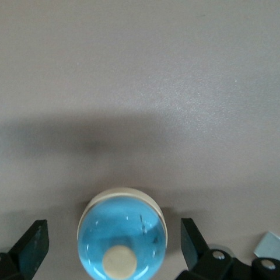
Work out whether pixel x=122, y=22 or the blue bell @ x=122, y=236 is the more distant one.
Farther: pixel x=122, y=22
Work out whether pixel x=133, y=199 or pixel x=228, y=227 is the more distant one.
Farther: pixel x=228, y=227
What's the camera's distance to pixel x=218, y=229? Round it.
Depth: 7 in.
I'd like to know the distance between the blue bell @ x=122, y=236 and pixel x=156, y=85. Round it.
Looks like 4 in.
Could you estimate how far pixel x=156, y=85 is from the camera? Round it.
Close to 6 in.
how far away is pixel x=132, y=49 from the camera in this shot
Round it.
I'd estimate 6 in.
